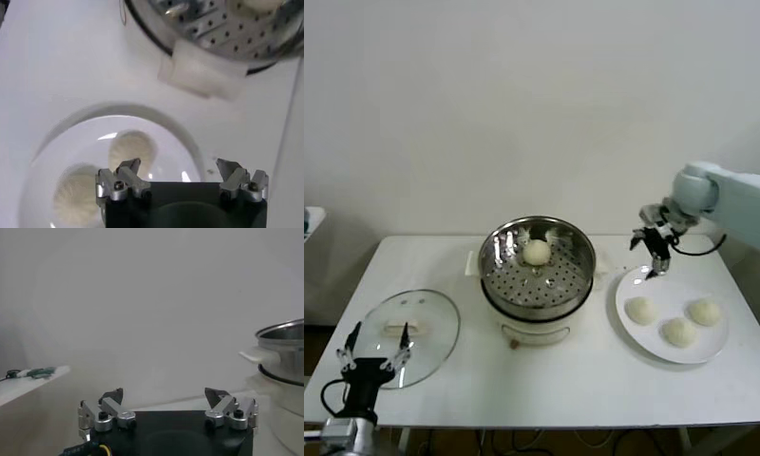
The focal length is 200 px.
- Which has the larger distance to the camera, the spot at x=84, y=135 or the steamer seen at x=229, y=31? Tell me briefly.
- It would be the spot at x=84, y=135.
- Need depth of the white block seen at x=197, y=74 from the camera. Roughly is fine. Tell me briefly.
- Around 262 mm.
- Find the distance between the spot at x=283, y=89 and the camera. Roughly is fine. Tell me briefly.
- 431 mm.
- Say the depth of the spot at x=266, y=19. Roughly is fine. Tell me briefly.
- It's about 279 mm away.
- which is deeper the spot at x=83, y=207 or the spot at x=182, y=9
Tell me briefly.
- Farther: the spot at x=83, y=207
